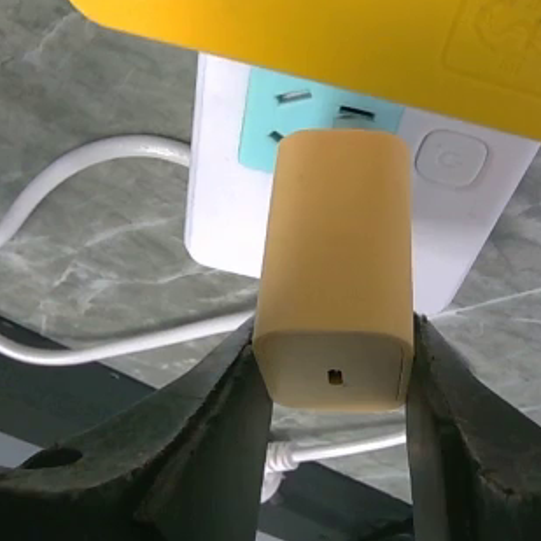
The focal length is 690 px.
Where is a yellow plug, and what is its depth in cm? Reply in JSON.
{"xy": [333, 333], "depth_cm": 11.4}
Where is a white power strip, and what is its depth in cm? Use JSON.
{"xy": [468, 167], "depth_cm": 16.0}
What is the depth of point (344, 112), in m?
0.152
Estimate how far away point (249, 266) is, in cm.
19.3
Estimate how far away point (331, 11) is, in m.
0.066
